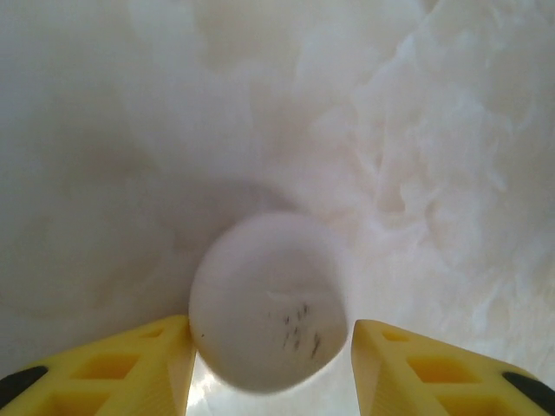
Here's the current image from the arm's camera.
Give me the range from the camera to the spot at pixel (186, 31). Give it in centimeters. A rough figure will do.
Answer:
9 centimeters
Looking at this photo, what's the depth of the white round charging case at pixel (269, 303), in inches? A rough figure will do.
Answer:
3 inches
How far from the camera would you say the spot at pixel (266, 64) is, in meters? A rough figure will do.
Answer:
0.10 meters
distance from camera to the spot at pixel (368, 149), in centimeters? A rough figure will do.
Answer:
12 centimeters
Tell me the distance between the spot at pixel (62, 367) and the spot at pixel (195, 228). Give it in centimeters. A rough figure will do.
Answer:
4 centimeters
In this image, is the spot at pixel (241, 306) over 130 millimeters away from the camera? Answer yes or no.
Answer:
no
